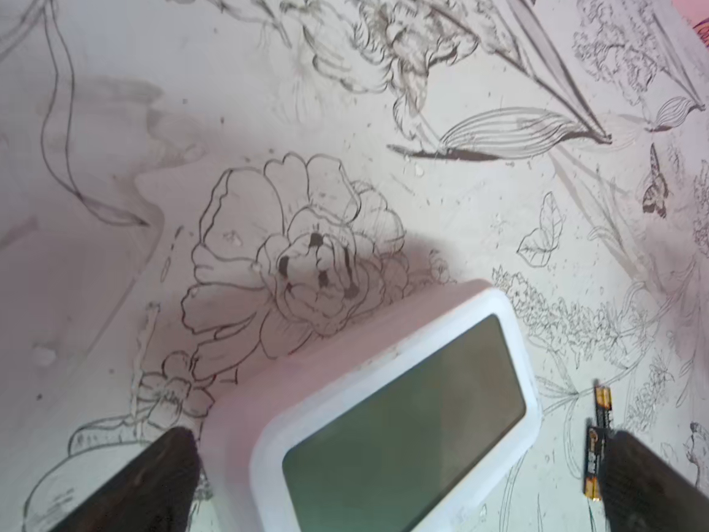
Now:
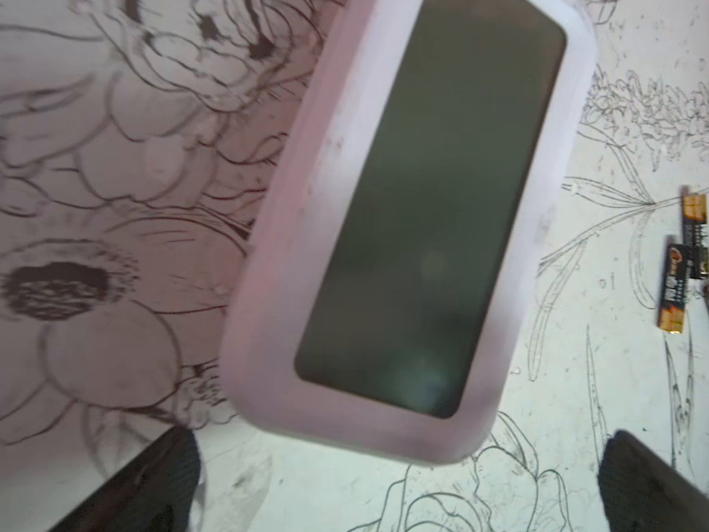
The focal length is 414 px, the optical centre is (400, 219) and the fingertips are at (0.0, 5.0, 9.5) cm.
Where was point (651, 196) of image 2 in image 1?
[576, 388]
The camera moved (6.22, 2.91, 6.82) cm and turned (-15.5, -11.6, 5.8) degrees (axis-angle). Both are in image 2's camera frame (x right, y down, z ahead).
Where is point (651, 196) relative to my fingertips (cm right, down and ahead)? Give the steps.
Match in image 1: (576, 388)
Lens distortion: small, but non-square pixels can throw off triangulation
Depth ~ 21.8 cm
Right of the camera = (x - centre x) * depth / focal length = (651 - 400) * 21.8 / 414 = 13.2 cm
Down from the camera = (y - centre y) * depth / focal length = (196 - 219) * 21.8 / 414 = -1.2 cm
Offset = (right, down, depth) - fingertips = (13.2, -1.2, 21.8) - (0.0, 5.0, 9.5) = (13.2, -6.2, 12.3) cm
Is that point where the fingertips would close? no
